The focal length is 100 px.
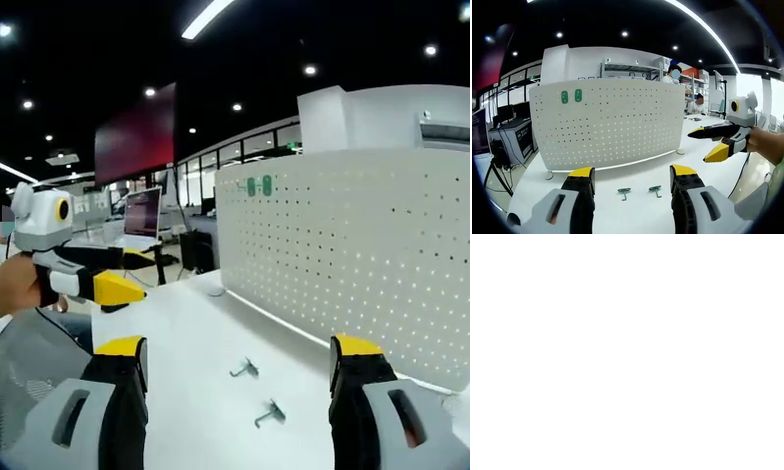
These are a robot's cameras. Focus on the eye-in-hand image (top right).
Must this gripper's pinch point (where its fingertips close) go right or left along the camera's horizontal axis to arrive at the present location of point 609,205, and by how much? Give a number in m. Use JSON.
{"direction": "left", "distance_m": 0.061}

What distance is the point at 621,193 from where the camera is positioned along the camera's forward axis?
28.3cm

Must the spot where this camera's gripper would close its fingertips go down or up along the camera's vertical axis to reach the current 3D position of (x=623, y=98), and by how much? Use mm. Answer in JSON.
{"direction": "up", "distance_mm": 129}

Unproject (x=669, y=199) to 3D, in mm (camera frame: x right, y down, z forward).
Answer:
(124, 256, 241)

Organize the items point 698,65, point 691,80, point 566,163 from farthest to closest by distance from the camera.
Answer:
1. point 698,65
2. point 691,80
3. point 566,163

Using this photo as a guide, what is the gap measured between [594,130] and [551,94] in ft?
0.701

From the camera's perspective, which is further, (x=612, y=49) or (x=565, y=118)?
(x=612, y=49)

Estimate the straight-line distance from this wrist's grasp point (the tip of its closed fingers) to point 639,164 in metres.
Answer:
0.366

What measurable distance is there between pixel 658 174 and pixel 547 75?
289.4 cm

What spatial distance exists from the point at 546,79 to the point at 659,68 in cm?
302.8

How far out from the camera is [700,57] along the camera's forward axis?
2.869 meters

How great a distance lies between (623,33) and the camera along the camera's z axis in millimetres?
2003

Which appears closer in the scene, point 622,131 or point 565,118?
point 565,118

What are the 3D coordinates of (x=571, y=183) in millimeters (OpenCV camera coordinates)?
(-48, 51, 61)

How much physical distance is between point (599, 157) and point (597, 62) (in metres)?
2.758

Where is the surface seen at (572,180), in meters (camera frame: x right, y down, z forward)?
(-0.048, 0.052, 0.066)

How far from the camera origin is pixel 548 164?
31.3 cm

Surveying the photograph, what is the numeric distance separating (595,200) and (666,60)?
323.3cm

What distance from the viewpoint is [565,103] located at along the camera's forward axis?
305mm

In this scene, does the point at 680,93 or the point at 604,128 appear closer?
the point at 604,128

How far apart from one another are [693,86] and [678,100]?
3.348 metres

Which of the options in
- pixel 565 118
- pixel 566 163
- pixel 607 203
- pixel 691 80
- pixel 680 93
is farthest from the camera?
pixel 691 80

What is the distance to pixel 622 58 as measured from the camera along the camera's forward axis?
2620 millimetres

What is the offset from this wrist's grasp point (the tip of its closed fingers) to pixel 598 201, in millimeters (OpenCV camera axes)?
(-99, 209, 113)

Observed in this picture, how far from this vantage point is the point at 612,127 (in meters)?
0.386

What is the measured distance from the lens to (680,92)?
1.541 ft

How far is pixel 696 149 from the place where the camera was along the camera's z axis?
1.758 ft
